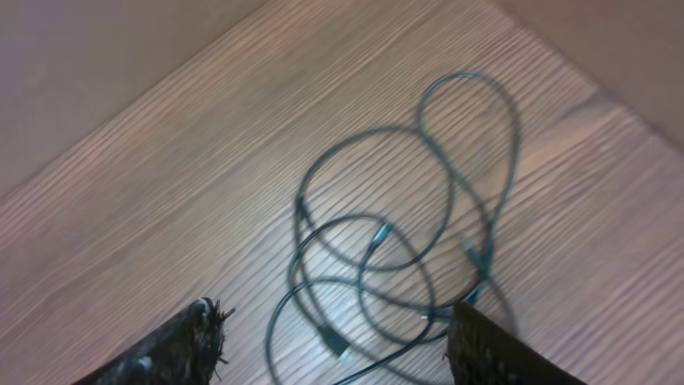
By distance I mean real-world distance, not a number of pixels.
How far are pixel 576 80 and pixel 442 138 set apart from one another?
0.569ft

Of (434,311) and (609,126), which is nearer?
(434,311)

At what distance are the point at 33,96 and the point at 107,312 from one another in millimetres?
255

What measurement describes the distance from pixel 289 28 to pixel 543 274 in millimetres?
430

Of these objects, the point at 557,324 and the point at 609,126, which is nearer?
the point at 557,324

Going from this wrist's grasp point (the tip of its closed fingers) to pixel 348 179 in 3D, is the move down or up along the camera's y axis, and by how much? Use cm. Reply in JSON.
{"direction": "up", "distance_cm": 4.8}

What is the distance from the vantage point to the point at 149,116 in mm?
455

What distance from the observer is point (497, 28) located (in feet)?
1.43

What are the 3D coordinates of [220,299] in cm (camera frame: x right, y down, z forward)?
(-13.1, 12.1, 38.4)

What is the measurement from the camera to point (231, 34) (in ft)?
1.56

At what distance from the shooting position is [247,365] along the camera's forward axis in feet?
1.19

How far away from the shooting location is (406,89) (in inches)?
16.78

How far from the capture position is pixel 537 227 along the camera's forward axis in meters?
0.37

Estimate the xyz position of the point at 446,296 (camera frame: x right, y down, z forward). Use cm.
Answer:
(11.2, 11.1, 36.1)

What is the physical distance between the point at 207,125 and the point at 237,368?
28.8 cm

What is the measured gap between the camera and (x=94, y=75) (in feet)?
1.33

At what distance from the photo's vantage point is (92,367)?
1.244 feet

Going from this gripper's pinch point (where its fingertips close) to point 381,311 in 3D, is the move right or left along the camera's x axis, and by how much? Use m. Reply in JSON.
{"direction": "right", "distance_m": 0.044}

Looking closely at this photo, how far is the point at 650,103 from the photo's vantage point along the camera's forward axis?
1.201 ft

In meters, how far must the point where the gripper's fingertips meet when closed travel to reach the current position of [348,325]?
0.29

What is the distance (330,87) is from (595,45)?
299mm

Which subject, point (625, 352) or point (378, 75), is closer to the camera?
point (625, 352)

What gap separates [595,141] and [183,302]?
49.7 cm

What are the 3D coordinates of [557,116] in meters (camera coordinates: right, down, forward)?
(0.252, -0.086, 0.397)

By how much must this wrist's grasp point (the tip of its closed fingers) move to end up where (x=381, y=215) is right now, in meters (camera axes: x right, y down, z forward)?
(0.047, -0.007, 0.295)
